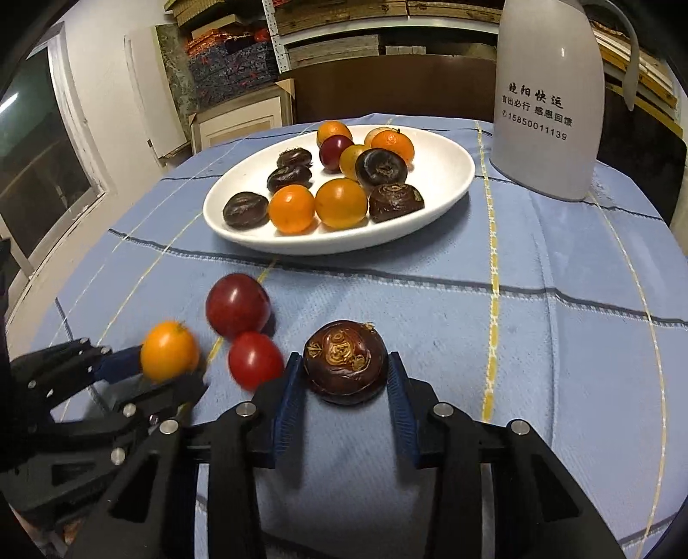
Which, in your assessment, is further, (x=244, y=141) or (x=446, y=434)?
(x=244, y=141)

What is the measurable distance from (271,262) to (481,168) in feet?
0.84

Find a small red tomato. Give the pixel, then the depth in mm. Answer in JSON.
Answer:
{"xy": [254, 360], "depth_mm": 112}

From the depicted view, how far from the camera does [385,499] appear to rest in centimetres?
8.8

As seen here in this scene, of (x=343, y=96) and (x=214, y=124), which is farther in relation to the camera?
(x=214, y=124)

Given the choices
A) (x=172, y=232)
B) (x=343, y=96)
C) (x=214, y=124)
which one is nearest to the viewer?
(x=172, y=232)

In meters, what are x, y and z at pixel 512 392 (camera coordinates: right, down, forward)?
(0.083, 0.050, 0.107)

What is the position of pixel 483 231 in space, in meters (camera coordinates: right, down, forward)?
(0.108, -0.048, 0.186)

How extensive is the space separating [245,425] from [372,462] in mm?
63

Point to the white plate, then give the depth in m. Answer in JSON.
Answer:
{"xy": [434, 214], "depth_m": 0.153}

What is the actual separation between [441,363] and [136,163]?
1482 mm

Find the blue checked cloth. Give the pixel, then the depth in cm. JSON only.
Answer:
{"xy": [537, 327], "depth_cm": 12.5}

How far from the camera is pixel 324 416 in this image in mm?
118

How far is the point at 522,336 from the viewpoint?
12.5cm

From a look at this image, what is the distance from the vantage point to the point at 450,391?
11.6cm

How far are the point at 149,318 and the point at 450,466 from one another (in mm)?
233

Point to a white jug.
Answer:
(548, 98)

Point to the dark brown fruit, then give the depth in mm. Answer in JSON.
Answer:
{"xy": [345, 362], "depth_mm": 113}

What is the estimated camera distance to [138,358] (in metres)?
0.12

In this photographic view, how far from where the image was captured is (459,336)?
13.4cm

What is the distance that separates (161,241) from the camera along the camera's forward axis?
26.2 centimetres

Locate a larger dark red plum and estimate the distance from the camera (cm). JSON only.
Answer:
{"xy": [238, 306], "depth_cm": 12.6}

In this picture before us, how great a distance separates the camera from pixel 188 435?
0.217 feet
